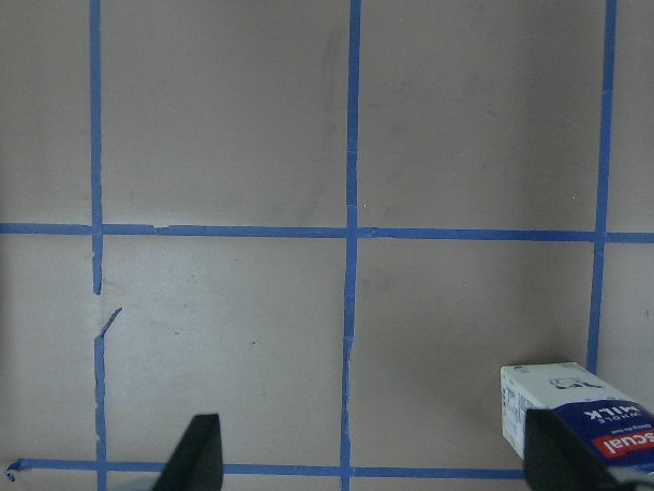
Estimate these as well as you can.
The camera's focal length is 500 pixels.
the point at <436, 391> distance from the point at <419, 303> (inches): 3.5
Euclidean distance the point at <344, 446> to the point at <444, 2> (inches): 17.1
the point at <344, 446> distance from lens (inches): 19.5
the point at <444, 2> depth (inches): 18.0
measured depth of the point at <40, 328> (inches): 19.3
